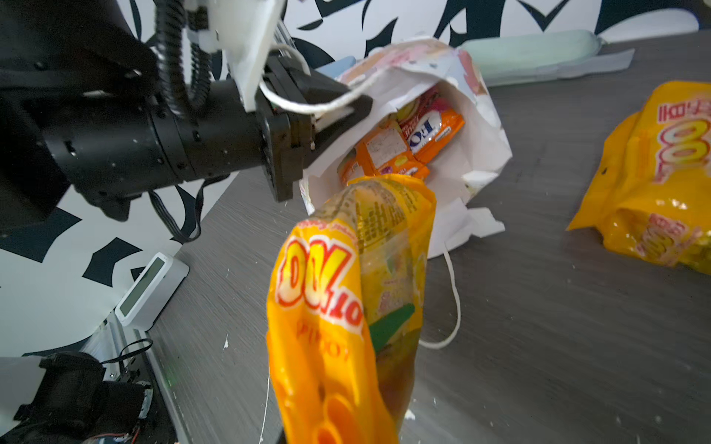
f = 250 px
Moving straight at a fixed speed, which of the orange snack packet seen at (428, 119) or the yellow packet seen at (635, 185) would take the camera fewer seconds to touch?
the yellow packet
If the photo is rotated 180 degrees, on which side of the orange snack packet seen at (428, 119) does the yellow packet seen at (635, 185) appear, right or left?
left
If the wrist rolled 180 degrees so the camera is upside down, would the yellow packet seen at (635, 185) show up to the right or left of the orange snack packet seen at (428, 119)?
left
